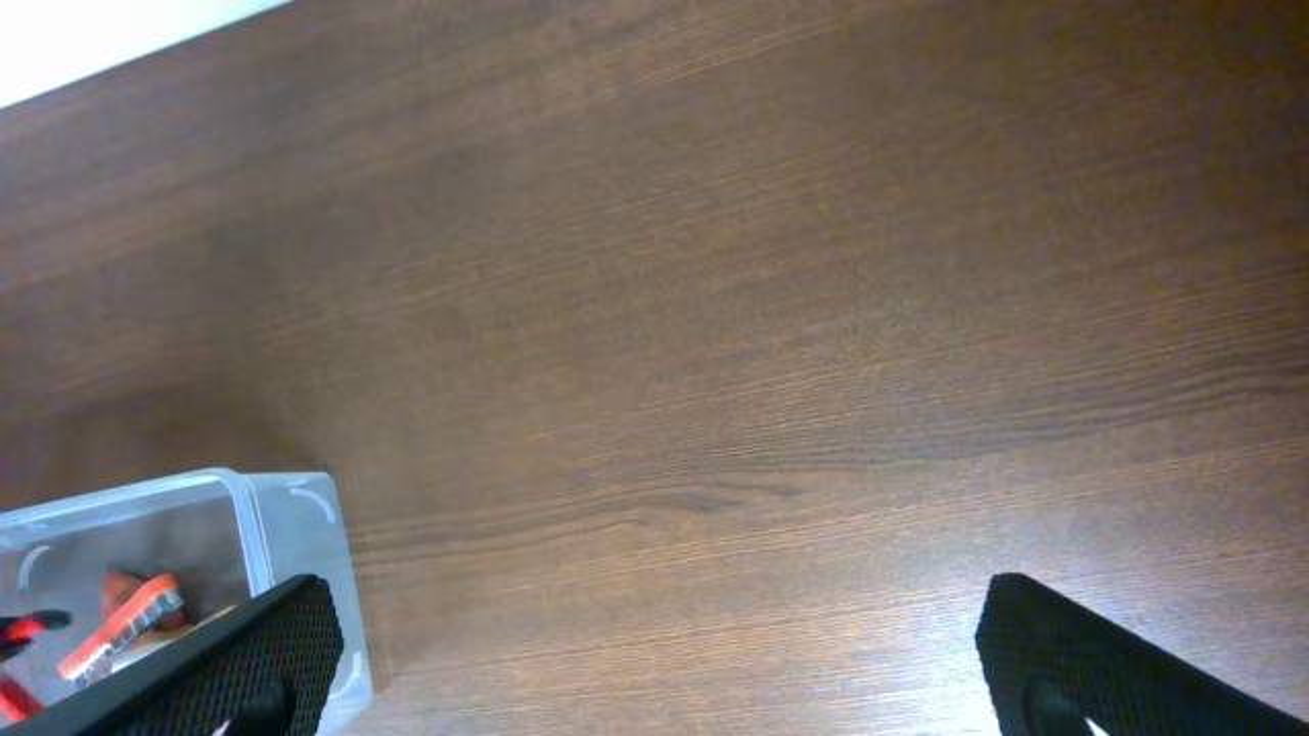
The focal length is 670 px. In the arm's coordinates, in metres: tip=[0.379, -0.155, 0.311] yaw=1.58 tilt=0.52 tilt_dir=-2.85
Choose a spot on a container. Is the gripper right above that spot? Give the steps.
Container: at (252, 532)
Spot straight below the gripper: (734, 460)
Gap right in the picture ≈ -0.257 m
Gap up in the picture ≈ -0.038 m
Picture right, in the arm's axes = (cos(yaw), sin(yaw)) = (cos(1.58), sin(1.58)) = (-0.009, 1.000)
Picture up, in the arm's axes = (-sin(yaw), cos(yaw)) = (-1.000, -0.009)
Move = gap right × picture right + gap up × picture up = -0.257 × (-0.009, 1.000) + (-0.038) × (-1.000, -0.009) = (0.040, -0.257) m
Target = tip + move = (0.379, -0.155) + (0.040, -0.257) = (0.419, -0.412) m
Distance to move = √(0.040² + (-0.257)²) = 0.260 m
Lined up (within 0.02 m)? 0.260 ≥ 0.02, so no
